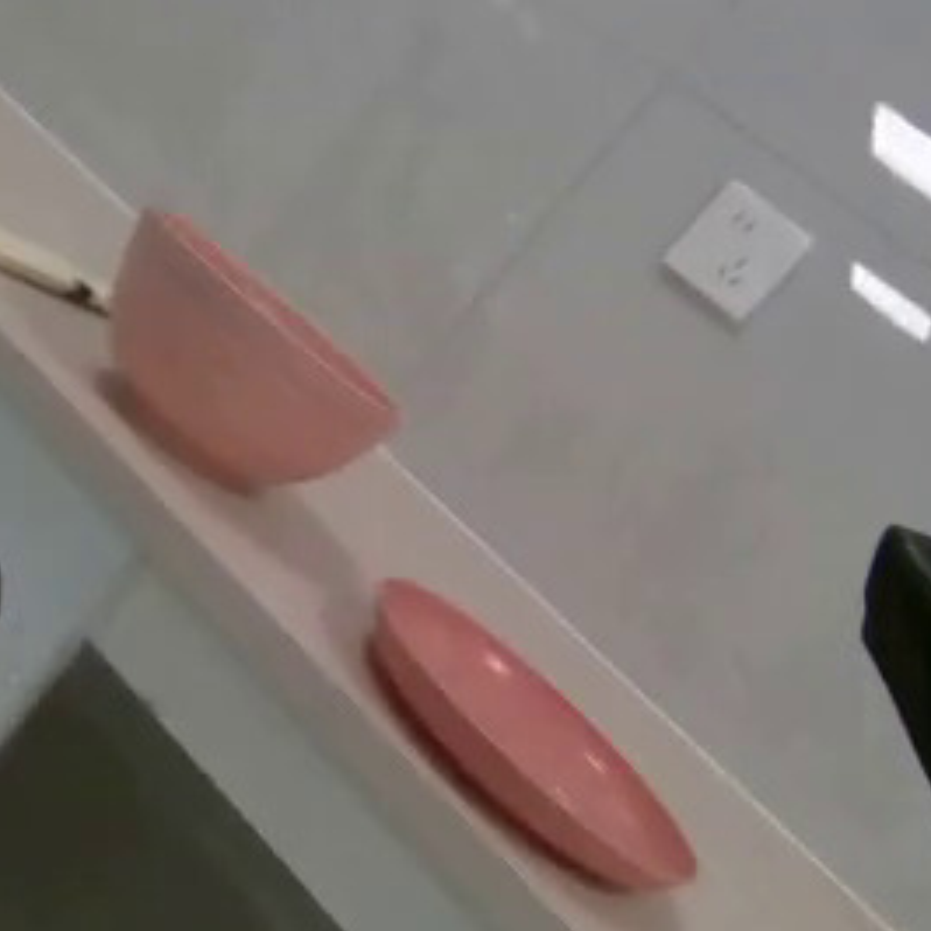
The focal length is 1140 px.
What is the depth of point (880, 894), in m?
0.887
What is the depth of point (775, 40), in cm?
96.1
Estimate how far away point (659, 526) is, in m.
0.975
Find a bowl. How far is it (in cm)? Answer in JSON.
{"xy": [239, 358], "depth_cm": 46.4}
